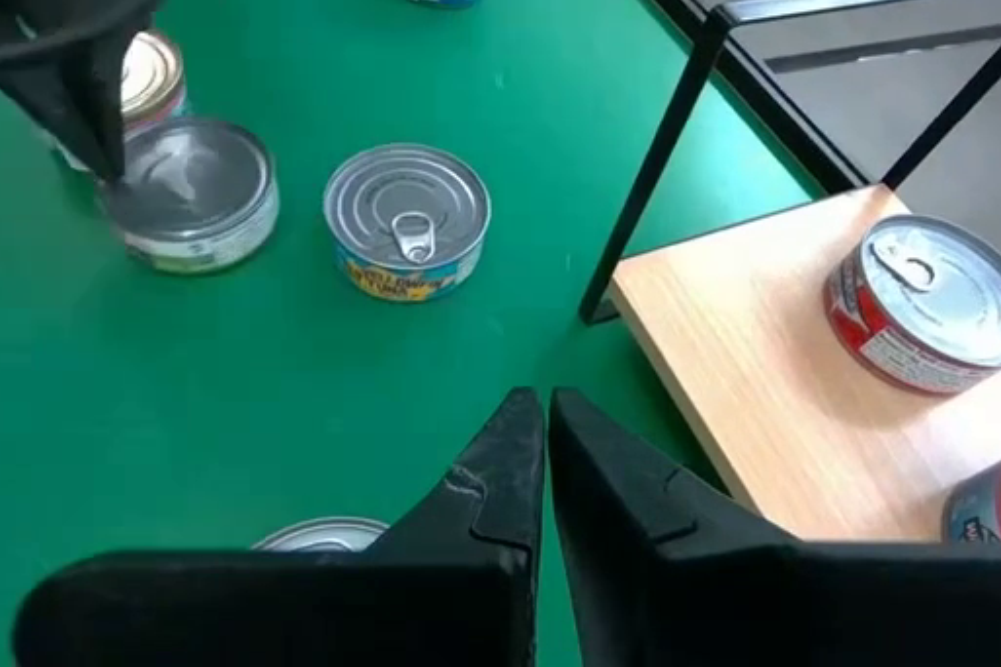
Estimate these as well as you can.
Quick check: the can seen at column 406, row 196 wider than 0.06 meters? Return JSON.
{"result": true}
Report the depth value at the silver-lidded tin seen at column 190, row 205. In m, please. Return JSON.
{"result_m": 0.313}
